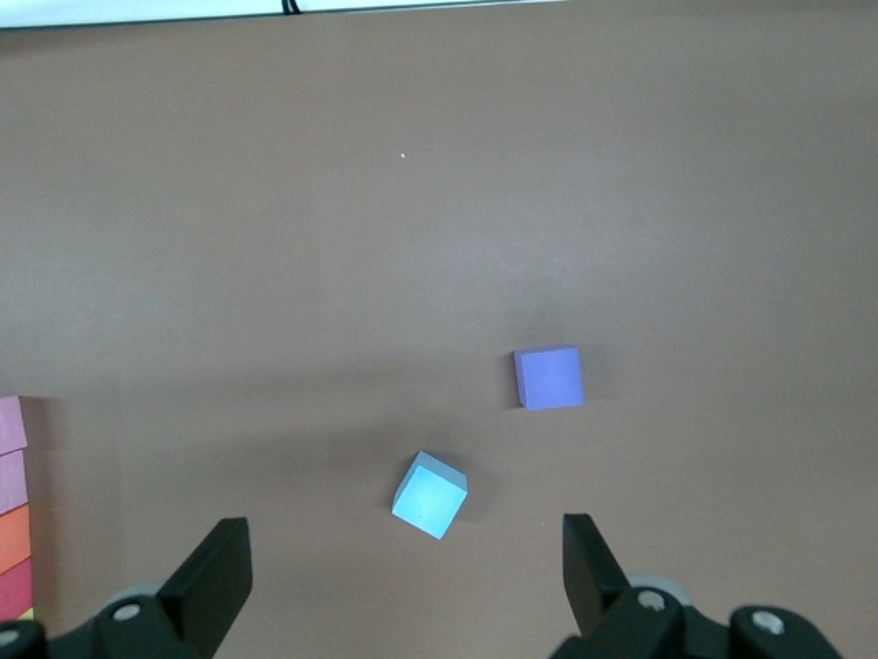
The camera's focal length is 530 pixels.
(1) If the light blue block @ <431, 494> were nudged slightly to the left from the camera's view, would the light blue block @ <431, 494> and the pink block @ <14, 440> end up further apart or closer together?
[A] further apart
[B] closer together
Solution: B
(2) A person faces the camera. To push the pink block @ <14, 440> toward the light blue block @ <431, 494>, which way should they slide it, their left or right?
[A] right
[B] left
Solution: B
